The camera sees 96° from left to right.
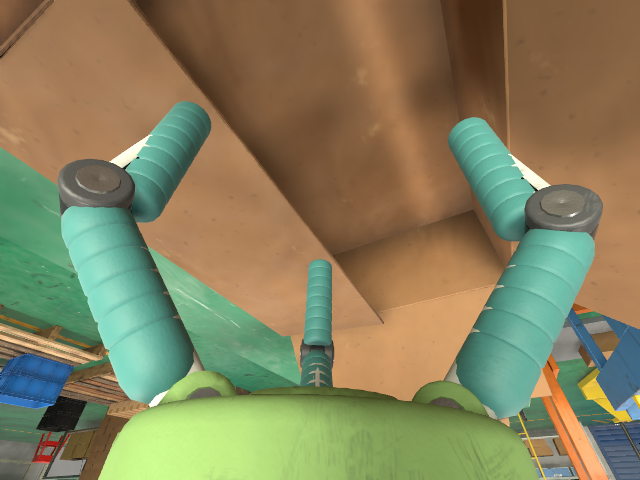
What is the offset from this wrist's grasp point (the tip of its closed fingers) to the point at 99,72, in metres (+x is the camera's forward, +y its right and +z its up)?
(-0.012, -0.091, 0.044)

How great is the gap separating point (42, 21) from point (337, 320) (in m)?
0.27

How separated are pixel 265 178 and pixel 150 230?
9.9 cm

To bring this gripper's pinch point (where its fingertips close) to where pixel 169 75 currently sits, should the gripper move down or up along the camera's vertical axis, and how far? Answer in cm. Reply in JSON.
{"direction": "up", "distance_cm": 4.2}

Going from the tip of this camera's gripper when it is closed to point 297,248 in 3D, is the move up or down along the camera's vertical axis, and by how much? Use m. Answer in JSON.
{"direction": "down", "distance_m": 0.029}

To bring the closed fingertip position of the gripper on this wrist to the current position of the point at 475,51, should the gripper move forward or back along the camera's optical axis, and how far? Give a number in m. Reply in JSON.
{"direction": "forward", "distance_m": 0.025}

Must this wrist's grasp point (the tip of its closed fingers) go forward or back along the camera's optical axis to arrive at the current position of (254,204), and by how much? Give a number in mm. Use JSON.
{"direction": "forward", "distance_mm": 39}

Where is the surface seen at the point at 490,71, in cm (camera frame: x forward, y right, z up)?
(14.3, 8.5, 8.4)

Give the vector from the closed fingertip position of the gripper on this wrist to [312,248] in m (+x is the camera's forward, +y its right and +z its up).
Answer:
(0.067, -0.008, -0.029)

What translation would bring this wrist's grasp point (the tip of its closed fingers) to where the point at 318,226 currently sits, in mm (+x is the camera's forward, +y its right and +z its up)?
(203, -4, -8)

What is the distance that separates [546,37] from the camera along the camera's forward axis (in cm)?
10.9

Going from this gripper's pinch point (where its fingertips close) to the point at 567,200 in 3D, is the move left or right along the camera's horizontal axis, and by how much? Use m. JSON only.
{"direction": "right", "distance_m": 0.053}

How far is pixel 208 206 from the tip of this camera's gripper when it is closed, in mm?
81

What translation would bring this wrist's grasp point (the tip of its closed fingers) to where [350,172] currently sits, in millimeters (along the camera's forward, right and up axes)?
(149, 27, 41)

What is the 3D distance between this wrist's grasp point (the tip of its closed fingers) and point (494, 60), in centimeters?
10.0

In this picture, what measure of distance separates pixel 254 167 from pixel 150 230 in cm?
9.9

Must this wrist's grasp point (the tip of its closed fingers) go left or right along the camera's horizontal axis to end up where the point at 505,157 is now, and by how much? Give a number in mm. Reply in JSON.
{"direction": "right", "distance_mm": 51}

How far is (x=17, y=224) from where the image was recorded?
1.094 feet

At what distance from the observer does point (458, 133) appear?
10.0cm

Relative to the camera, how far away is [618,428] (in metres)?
5.52
